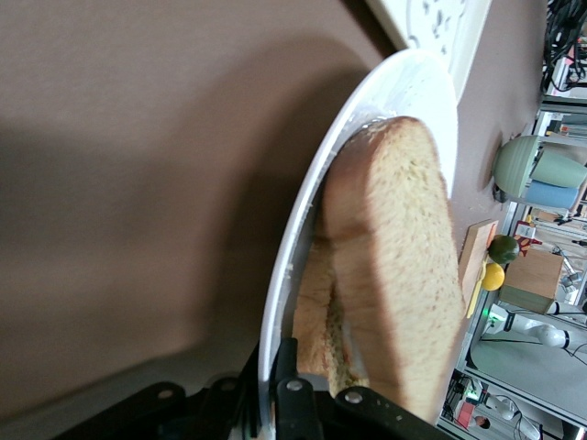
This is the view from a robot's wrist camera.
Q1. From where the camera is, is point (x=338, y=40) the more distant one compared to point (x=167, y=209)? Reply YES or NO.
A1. YES

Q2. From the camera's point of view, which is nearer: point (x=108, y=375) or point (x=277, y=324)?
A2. point (x=108, y=375)

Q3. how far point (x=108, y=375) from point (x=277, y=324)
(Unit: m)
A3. 0.057 m

